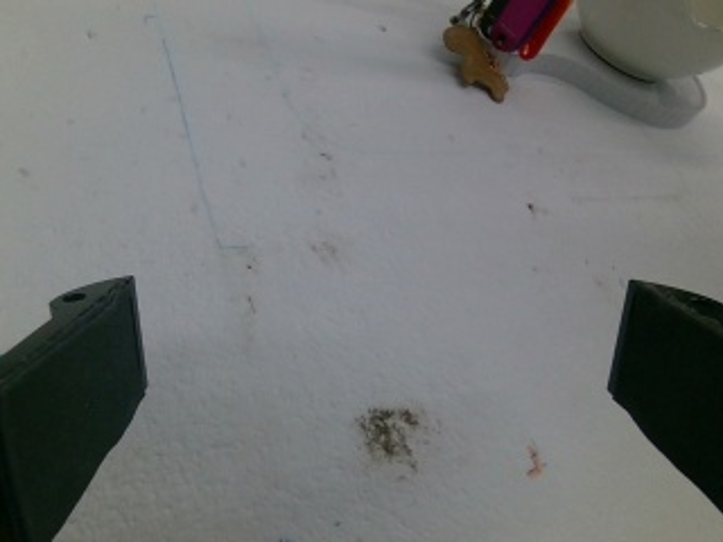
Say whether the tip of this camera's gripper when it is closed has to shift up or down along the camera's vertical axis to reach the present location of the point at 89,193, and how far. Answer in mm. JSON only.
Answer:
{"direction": "up", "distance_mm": 36}

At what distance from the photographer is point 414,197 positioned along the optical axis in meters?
0.24

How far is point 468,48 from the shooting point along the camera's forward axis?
0.32 metres

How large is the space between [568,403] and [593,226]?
0.12 m

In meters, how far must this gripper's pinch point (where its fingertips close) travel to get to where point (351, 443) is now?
0.06

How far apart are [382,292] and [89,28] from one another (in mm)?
184

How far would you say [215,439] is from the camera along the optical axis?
14.0cm

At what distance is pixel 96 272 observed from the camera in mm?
155

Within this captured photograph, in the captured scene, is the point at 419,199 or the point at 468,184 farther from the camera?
the point at 468,184

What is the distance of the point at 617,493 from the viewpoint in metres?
0.18

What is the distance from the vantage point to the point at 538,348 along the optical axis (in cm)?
21.0

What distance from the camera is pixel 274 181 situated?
0.680 ft

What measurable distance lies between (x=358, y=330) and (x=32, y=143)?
13.9 centimetres

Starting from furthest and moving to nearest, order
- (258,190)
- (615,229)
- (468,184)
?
(615,229), (468,184), (258,190)

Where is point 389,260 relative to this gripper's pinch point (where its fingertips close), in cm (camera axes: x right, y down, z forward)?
(1.0, -1.2, 9.3)

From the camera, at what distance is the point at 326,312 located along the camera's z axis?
18.0cm

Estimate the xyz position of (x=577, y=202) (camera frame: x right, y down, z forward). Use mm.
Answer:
(122, -39, 288)

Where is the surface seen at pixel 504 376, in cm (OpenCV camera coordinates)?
(5.5, 4.1, 19.5)

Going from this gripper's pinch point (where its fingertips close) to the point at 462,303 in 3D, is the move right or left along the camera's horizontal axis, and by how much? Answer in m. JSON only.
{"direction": "right", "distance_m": 0.040}

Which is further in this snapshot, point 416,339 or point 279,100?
point 279,100

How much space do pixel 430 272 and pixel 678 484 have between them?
0.12m

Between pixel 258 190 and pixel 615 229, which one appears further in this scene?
pixel 615 229

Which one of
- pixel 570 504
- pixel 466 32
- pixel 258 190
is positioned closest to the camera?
pixel 570 504

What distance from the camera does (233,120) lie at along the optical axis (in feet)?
0.72

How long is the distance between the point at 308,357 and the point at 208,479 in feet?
0.16

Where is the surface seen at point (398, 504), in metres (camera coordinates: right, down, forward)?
(0.011, 0.071, 0.151)

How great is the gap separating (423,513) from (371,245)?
0.340 ft
